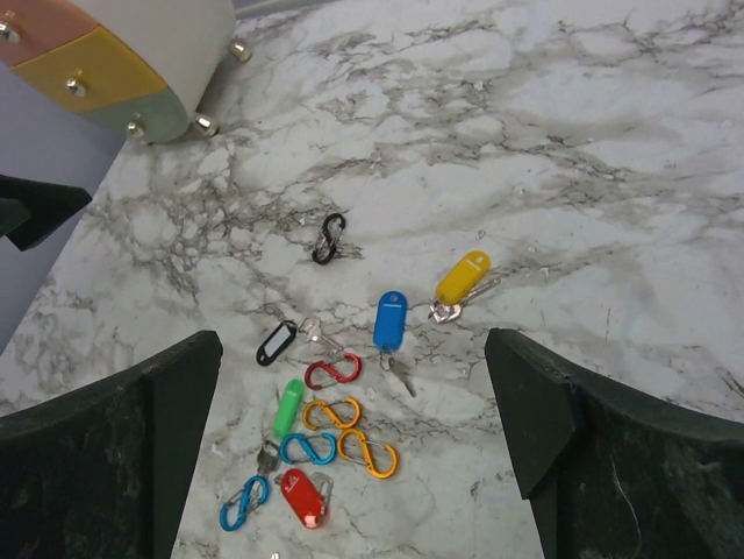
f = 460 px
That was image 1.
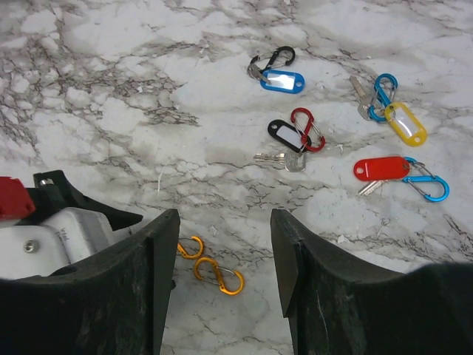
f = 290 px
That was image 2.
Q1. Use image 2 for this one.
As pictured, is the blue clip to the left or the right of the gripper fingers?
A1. right

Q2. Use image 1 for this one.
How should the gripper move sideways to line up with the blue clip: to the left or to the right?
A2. left

